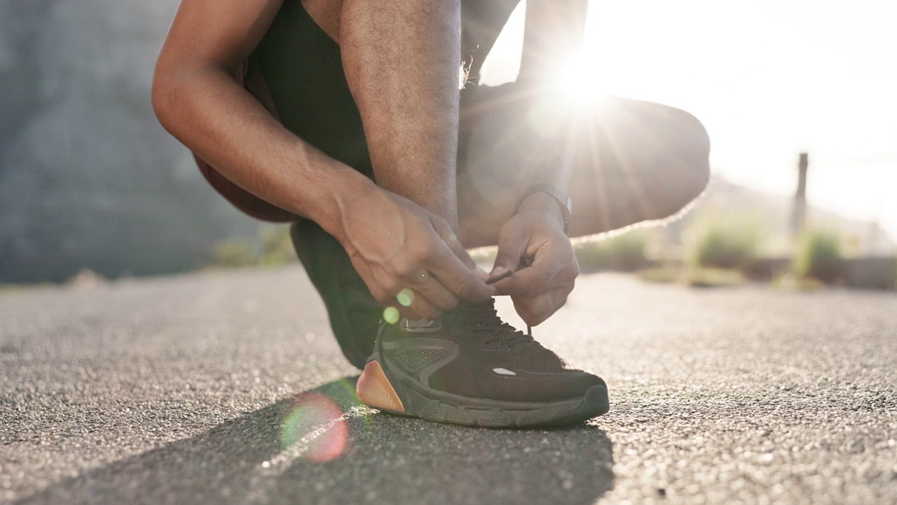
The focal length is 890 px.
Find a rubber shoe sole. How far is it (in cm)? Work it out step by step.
Position in the image: (469, 408)
Edges: (356, 390), (604, 413)
Span in the image = √((604 − 356)² + (413 − 390)²) = 249 px
True span ≈ 27.7 cm
Depth = focal length × true span / span in the image = 890 × 27.7 / 249 = 99.0 cm
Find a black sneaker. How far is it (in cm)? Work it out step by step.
Position in the image: (476, 374)
Edges: (368, 360), (605, 393)
Span in the image = √((605 − 368)² + (393 − 360)²) = 239 px
True span ≈ 27.3 cm
Depth = focal length × true span / span in the image = 890 × 27.3 / 239 = 101.7 cm
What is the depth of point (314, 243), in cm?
140.2
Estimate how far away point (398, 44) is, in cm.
103.6
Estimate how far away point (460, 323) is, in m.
1.040
